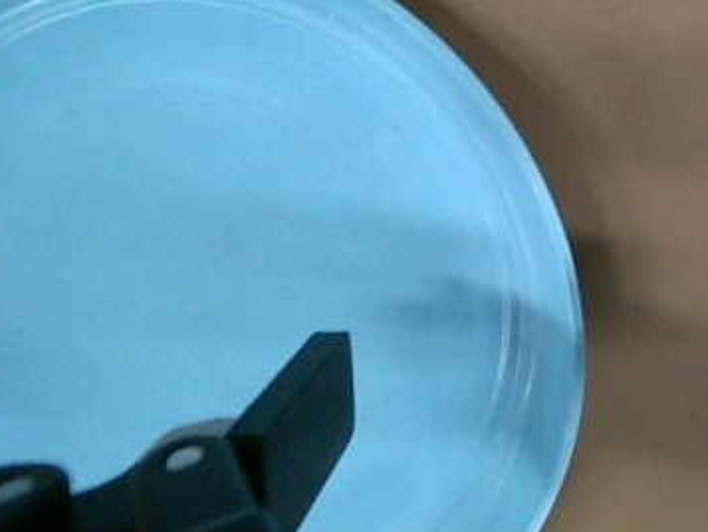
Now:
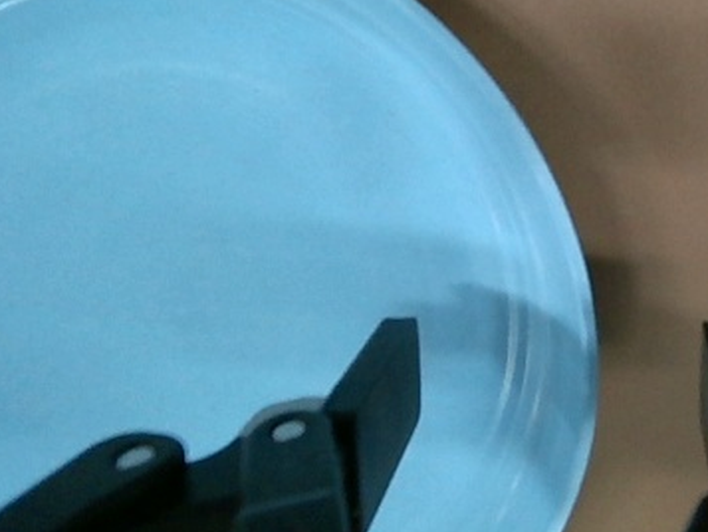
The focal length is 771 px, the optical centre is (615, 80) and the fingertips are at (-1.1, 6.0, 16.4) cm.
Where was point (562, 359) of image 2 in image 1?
[552, 350]
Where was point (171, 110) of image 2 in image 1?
[192, 121]
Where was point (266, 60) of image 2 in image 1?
[283, 77]
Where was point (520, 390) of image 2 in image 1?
[513, 378]
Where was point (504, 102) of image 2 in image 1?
[504, 119]
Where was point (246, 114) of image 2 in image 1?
[262, 125]
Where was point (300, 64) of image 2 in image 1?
[315, 81]
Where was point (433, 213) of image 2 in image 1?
[432, 220]
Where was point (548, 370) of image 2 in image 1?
[538, 360]
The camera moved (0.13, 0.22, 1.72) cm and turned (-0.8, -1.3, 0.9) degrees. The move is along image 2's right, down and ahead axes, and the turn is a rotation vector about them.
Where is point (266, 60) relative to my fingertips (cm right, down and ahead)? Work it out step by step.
Match in image 1: (283, 77)
Lens distortion: small
With the camera's turn undone = (283, 77) rotated by (0.8, 1.3, -0.9) degrees = (303, 71)
Parallax in x = 303 − 266 = 37 px
Pixels from centre = 303 − 615 = -312 px
Depth = (focal length × move right − pixels from centre × move ahead) / parallax = (771 × 0.13 − (-312) × 1.72) / 37 = (100.23 − (-536.64)) / 37 = 636.87 / 37 = 17.2 cm
Right of the camera = (x − centre x) × depth / focal length = (266 − 615) × 17.2 / 771 = -7.8 cm
Down from the camera = (y − centre y) × depth / focal length = (60 − 80) × 17.2 / 771 = -0.4 cm
From the fingertips = (right, down, depth) − fingertips = (-7.8, -0.4, 17.2) − (-1.1, 6.0, 16.4) = (-6.7, -6.4, 0.8) cm
Between the fingers? no
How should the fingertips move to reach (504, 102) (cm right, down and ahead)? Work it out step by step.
Match in image 1: (504, 119)
Lens distortion: small
With the camera's turn undone = (504, 119) rotated by (0.8, 1.3, -0.9) degrees = (522, 110)
Parallax in x = 522 − 504 = 18 px
Pixels from centre = 522 − 615 = -93 px
Depth = (focal length × move right − pixels from centre × move ahead) / parallax = (771 × 0.13 − (-93) × 1.72) / 18 = (100.23 − (-159.96)) / 18 = 260.19 / 18 = 14.5 cm
Right of the camera = (x − centre x) × depth / focal length = (504 − 615) × 14.5 / 771 = -2.1 cm
Down from the camera = (y − centre y) × depth / focal length = (102 − 80) × 14.5 / 771 = 0.4 cm
From the fingertips = (right, down, depth) − fingertips = (-2.1, 0.4, 14.5) − (-1.1, 6.0, 16.4) = (-1.0, -5.6, -1.9) cm
Between the fingers? no
